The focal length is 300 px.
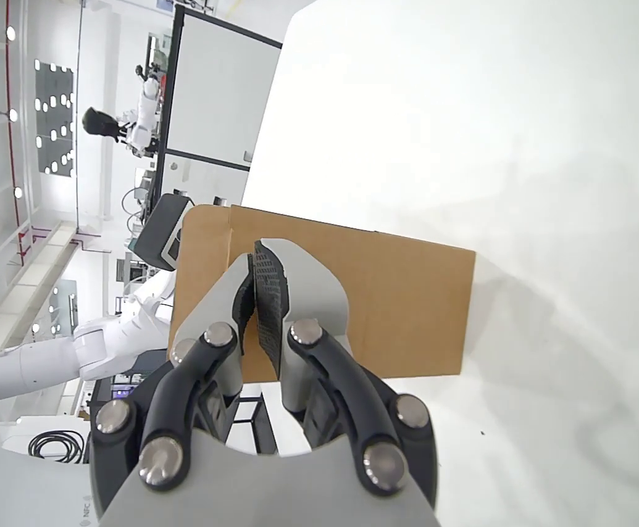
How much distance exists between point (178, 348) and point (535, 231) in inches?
7.37

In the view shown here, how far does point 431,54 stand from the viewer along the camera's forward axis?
9.80 inches

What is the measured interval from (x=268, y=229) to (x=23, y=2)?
23.155 ft

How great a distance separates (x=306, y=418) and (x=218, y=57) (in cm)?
94.0

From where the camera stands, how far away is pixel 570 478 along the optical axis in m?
0.142

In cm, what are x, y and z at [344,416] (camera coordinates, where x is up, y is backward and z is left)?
(-3.5, -6.9, -0.5)

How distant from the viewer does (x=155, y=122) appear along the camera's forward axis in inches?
68.21

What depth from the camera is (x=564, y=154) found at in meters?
0.162

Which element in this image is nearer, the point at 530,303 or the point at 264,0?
the point at 530,303

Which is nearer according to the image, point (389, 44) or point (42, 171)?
point (389, 44)

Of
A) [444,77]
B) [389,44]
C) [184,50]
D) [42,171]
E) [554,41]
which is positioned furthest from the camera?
[42,171]

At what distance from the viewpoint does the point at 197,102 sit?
791mm

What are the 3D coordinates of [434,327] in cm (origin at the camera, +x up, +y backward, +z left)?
(-3.9, -18.7, -6.7)

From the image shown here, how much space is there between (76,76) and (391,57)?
21.375 ft

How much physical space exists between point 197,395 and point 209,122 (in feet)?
3.056

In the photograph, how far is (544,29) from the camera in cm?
17.3

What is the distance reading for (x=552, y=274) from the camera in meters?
0.163

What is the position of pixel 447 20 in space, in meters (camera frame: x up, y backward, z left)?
(0.195, -0.237, -0.103)

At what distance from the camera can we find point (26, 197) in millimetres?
4598

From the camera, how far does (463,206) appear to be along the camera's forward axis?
8.35 inches

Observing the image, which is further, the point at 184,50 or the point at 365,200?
the point at 184,50

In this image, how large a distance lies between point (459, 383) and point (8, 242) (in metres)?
7.063

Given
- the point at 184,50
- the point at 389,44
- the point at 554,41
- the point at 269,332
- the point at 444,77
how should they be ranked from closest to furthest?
the point at 269,332
the point at 554,41
the point at 444,77
the point at 389,44
the point at 184,50
